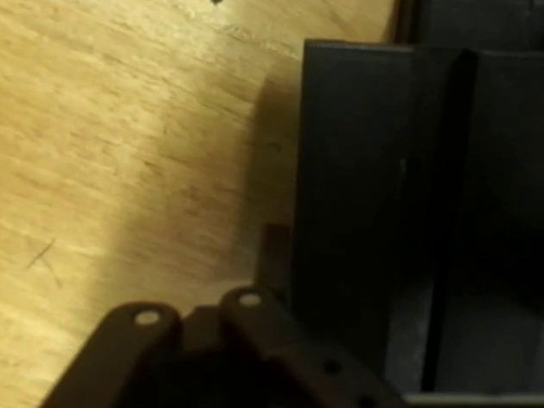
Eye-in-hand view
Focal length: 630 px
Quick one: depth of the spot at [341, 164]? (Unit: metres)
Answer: About 0.141 metres.
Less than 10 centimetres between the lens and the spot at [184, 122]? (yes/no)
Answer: no
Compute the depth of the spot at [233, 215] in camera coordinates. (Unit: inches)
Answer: Depth: 7.8 inches.
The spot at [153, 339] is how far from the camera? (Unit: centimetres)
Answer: Depth: 11.0 centimetres.
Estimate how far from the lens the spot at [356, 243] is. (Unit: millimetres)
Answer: The depth is 147 millimetres.
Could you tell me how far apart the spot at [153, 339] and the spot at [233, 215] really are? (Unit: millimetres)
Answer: I get 92 millimetres.
